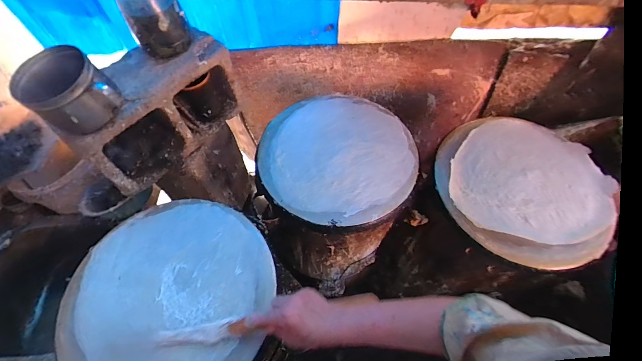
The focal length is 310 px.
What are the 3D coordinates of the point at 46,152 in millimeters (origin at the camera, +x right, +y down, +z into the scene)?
(-751, -77, 853)

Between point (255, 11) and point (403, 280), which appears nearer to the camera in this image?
point (255, 11)

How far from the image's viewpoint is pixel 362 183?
0.685 m

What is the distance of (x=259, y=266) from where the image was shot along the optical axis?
59.5cm

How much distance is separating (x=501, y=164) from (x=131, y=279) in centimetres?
79.2

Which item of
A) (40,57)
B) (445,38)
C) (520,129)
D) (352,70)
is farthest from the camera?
(352,70)

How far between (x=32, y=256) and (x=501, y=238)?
123.4cm

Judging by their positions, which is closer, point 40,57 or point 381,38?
point 40,57

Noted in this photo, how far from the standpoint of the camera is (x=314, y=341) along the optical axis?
1.513 ft

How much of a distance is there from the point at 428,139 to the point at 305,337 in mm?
985

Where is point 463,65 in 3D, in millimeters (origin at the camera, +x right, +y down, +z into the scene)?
(419, -337, 915)

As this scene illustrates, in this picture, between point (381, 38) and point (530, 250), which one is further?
point (381, 38)

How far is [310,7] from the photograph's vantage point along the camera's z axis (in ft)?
2.654

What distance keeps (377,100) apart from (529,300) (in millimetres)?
712

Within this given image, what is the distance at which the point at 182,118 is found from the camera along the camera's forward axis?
2.489ft

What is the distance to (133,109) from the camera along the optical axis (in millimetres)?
634

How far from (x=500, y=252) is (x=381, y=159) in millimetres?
307

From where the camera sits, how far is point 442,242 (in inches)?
30.66

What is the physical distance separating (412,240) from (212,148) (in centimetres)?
64.3

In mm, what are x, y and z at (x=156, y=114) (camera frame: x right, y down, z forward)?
(-411, -164, 781)

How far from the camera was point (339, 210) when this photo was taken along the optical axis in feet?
2.176

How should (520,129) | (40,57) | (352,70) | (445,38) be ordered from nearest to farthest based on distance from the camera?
1. (40,57)
2. (520,129)
3. (445,38)
4. (352,70)

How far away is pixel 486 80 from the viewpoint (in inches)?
37.39
